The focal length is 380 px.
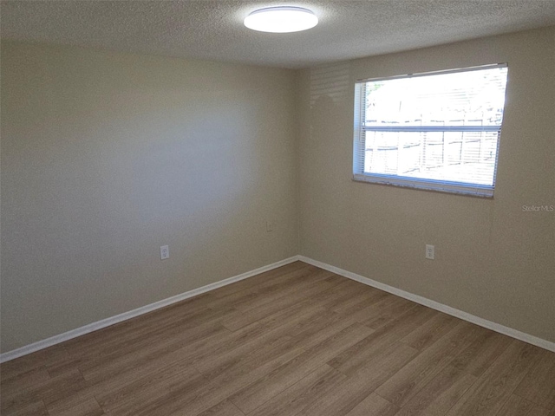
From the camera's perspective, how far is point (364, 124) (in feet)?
12.0

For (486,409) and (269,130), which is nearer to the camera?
(486,409)

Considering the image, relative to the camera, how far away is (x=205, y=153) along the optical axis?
3525mm

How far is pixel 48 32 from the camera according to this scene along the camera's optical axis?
7.50 feet

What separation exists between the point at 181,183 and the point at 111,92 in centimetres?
92

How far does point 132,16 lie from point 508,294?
3.08 meters

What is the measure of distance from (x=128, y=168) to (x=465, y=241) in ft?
9.02

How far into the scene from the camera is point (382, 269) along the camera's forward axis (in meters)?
3.67

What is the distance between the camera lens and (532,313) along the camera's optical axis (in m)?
2.72

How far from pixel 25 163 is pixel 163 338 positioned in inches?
62.5

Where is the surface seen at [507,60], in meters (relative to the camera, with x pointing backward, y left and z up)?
(-2.61, -1.58, 1.01)

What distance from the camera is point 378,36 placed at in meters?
2.59

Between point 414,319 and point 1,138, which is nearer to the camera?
point 1,138

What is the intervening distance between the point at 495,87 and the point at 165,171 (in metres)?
2.64

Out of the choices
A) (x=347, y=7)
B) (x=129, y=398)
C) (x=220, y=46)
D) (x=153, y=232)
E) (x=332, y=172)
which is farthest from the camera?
(x=332, y=172)

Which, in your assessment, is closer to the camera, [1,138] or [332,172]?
[1,138]

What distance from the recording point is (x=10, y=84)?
8.18ft

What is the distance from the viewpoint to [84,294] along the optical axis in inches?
118

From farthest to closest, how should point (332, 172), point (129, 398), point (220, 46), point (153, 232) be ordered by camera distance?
point (332, 172)
point (153, 232)
point (220, 46)
point (129, 398)

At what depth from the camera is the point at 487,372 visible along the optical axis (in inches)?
96.5

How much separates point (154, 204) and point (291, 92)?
1917 millimetres

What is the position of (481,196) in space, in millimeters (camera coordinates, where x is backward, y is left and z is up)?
(-2863, -1532, 88)

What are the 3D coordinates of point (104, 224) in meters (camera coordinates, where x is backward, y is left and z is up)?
(-3.01, 1.36, -0.13)
